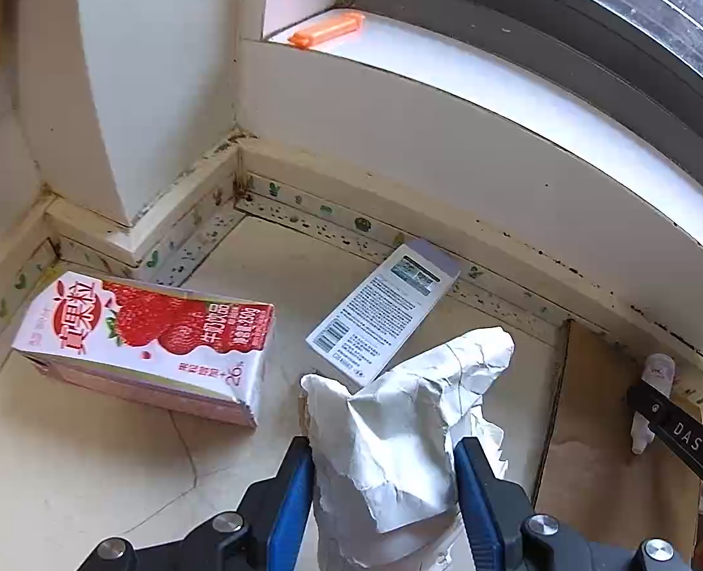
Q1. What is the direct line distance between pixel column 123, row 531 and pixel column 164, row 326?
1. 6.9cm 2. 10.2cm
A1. 2

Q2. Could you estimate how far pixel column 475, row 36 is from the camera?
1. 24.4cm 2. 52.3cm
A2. 1

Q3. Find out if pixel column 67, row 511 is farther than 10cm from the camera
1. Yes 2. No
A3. 1

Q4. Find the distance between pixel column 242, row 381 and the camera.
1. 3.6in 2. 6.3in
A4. 2

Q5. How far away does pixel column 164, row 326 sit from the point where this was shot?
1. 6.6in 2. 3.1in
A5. 1

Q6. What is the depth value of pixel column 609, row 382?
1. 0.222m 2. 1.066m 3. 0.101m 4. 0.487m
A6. 1

